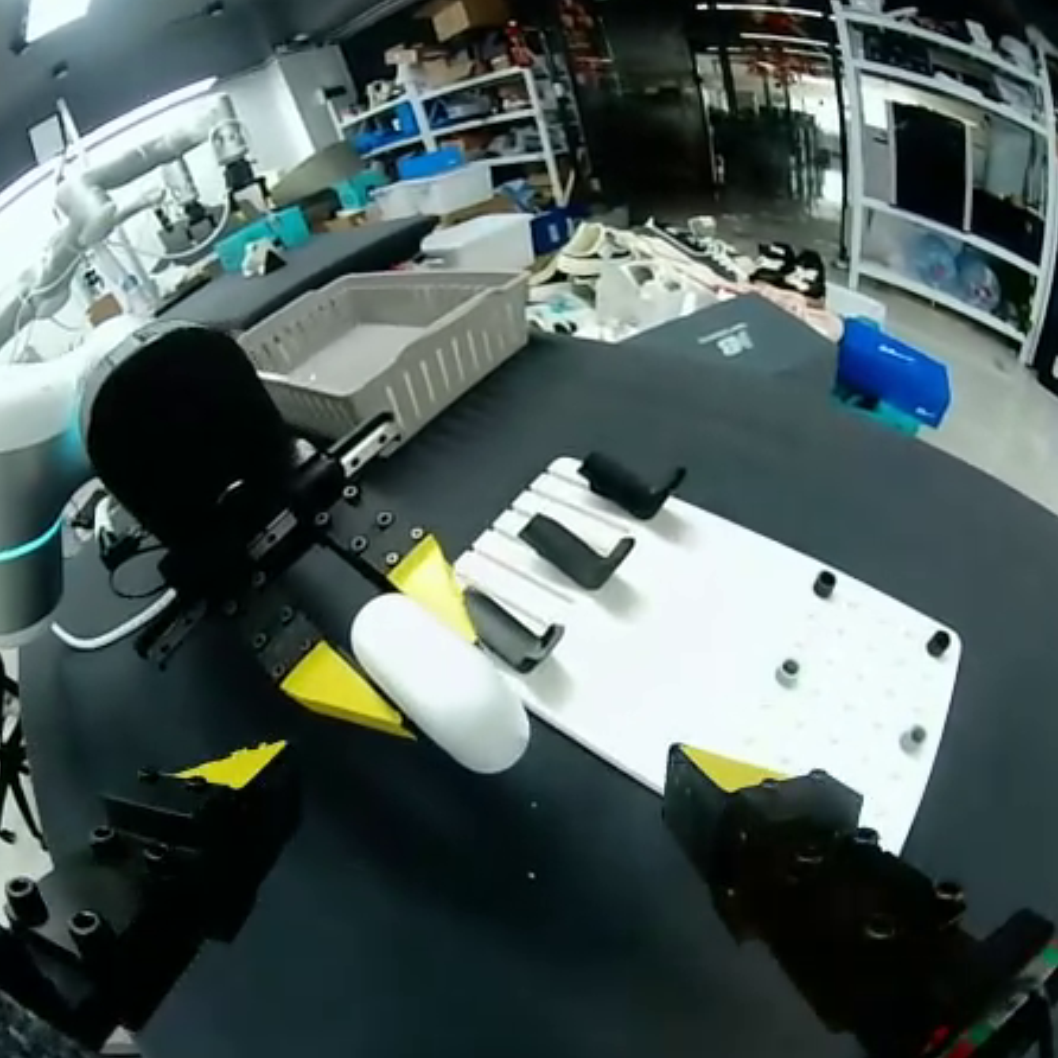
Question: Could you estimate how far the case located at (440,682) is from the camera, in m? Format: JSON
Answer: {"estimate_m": 0.113}

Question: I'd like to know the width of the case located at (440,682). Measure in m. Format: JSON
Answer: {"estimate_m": 0.024}

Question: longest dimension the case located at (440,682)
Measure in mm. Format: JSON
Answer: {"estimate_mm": 57}

